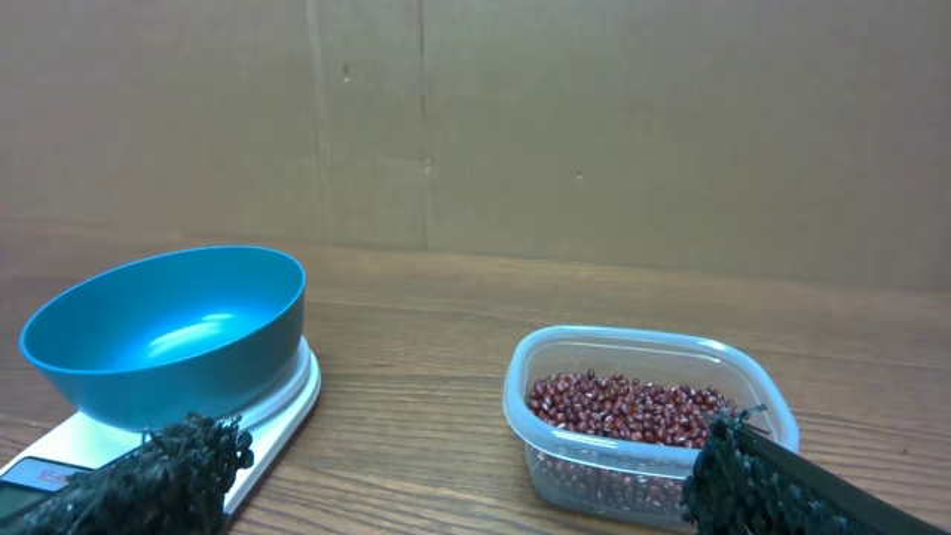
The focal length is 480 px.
does the teal bowl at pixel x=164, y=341 fall within 47 centimeters of gripper tips
Answer yes or no.
Yes.

What lateral offset separates the white scale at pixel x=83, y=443 from the gripper's fingertips? Use a full sentence.
Compared with the fingertips, the white scale sits off to the side by 25.4 centimeters left.

I need the approach-axis distance from the fingertips to the white scale. Use a full sentence.
Ignoring sideways offset, the white scale is ahead of the fingertips along the tool axis by 16.2 centimeters.

For the hand to aim right at the white scale, up or down according to its camera? Use a full sentence.
Per the wrist feed, pointing the jaws at the white scale needs a move down.

